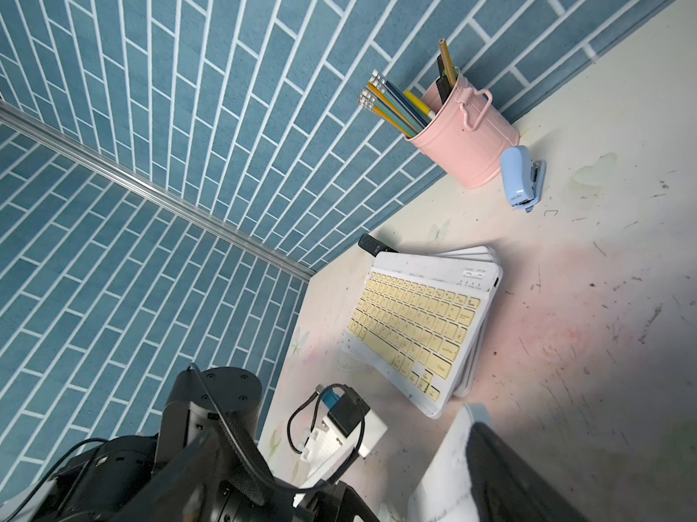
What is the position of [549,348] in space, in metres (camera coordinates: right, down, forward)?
(0.166, 0.068, 0.249)

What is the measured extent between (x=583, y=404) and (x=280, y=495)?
229 millimetres

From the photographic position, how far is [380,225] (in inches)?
25.07

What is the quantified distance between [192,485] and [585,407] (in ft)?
0.829

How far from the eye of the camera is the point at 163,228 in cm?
77.7

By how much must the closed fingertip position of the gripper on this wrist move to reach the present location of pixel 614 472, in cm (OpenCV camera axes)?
(16.8, 6.9, 9.2)

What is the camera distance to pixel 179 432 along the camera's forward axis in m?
0.199

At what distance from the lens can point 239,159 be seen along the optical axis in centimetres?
64.0

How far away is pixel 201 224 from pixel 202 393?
2.354 ft

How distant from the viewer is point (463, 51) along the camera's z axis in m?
0.395

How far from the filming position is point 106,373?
0.606 metres

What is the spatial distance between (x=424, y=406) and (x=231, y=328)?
0.646 metres

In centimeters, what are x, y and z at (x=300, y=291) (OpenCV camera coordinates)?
(-15.6, 9.4, 93.8)

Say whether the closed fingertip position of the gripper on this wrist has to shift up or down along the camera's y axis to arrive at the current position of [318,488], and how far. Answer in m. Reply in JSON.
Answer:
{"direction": "down", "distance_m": 0.104}

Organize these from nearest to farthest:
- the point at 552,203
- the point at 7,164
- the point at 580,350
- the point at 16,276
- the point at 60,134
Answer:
the point at 580,350 → the point at 552,203 → the point at 16,276 → the point at 7,164 → the point at 60,134

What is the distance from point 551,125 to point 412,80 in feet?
0.620

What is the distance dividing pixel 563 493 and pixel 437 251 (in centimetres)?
28.3

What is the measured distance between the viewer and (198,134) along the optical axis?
610 mm

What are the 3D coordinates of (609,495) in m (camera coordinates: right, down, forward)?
(0.158, 0.133, 0.182)

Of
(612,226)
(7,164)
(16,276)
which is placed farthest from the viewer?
(7,164)

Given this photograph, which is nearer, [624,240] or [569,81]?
[624,240]

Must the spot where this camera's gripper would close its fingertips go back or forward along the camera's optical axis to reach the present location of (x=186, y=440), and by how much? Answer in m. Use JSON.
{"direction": "forward", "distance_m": 0.106}

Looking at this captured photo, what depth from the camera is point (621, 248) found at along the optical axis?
0.789 ft

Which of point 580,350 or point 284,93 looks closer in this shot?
point 580,350

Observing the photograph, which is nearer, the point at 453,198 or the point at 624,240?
the point at 624,240

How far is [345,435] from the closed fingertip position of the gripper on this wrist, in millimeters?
155

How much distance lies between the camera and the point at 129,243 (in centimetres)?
71.9
